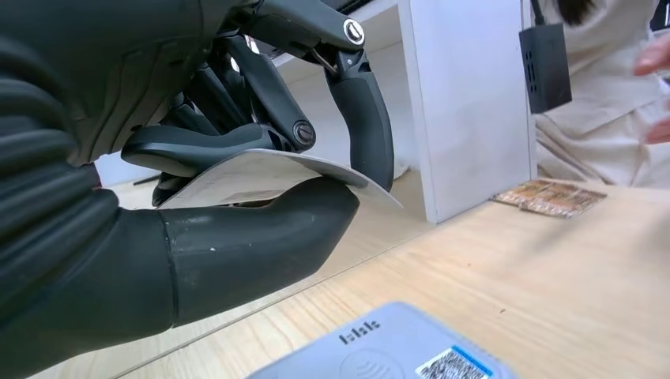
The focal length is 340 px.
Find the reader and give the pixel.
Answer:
[396, 352]

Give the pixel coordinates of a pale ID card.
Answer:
[261, 167]

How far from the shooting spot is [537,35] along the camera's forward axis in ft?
0.836
